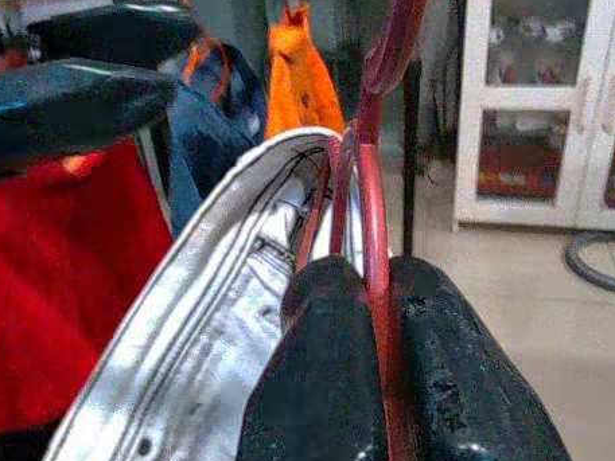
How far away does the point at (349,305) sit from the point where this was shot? Roughly 7 cm.
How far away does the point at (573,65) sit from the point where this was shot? Roughly 131 cm.
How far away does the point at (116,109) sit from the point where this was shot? Roughly 17 cm.
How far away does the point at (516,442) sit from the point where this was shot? Roughly 6 cm.
